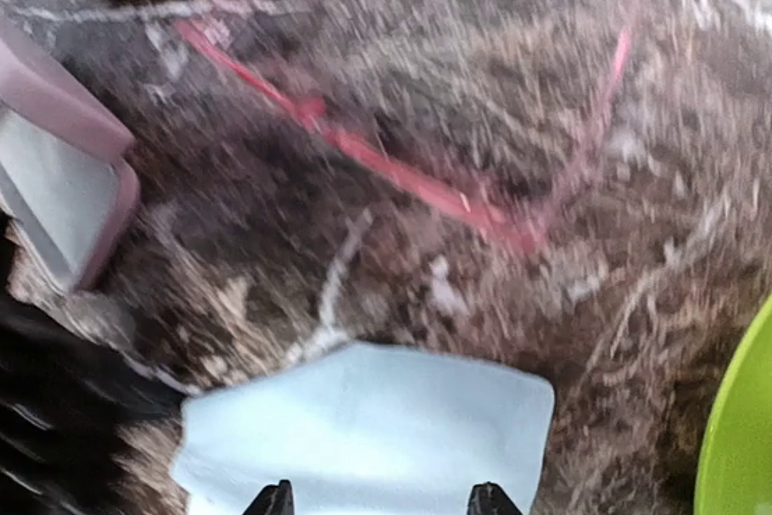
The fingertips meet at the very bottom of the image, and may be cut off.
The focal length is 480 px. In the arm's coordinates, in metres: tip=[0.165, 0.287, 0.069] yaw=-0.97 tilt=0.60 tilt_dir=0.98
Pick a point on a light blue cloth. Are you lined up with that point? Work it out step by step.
Light blue cloth: pixel (381, 434)
Where the gripper would land, going straight down: (427, 439)
Gap right in the image ≈ -0.016 m
Gap up in the image ≈ 0.001 m
Image right, in the arm's axes = (cos(yaw), sin(yaw)) = (cos(-0.97), sin(-0.97)) = (0.565, -0.825)
Image up, in the arm's axes = (-sin(yaw), cos(yaw)) = (0.825, 0.565)
Move = gap right × image right + gap up × image up = -0.016 × (0.565, -0.825) + 0.001 × (0.825, 0.565) = (-0.008, 0.014) m
Target = tip + move = (0.165, 0.287) + (-0.008, 0.014) = (0.157, 0.301) m
Distance to move = √((-0.008)² + 0.014²) = 0.016 m
Lined up (within 0.02 m)? 0.016 < 0.02, so yes
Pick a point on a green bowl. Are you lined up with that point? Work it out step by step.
Green bowl: pixel (765, 514)
Where the gripper would land, going straight down: (427, 439)
Gap right in the image ≈ 0.122 m
Gap up in the image ≈ -0.033 m
Image right, in the arm's axes = (cos(yaw), sin(yaw)) = (cos(-0.97), sin(-0.97)) = (0.565, -0.825)
Image up, in the arm's axes = (-sin(yaw), cos(yaw)) = (0.825, 0.565)
Move = gap right × image right + gap up × image up = 0.122 × (0.565, -0.825) + (-0.033) × (0.825, 0.565) = (0.042, -0.119) m
Target = tip + move = (0.165, 0.287) + (0.042, -0.119) = (0.207, 0.168) m
Distance to move = √(0.042² + (-0.119)²) = 0.126 m
Lined up (within 0.02 m)? 0.126 ≥ 0.02, so no
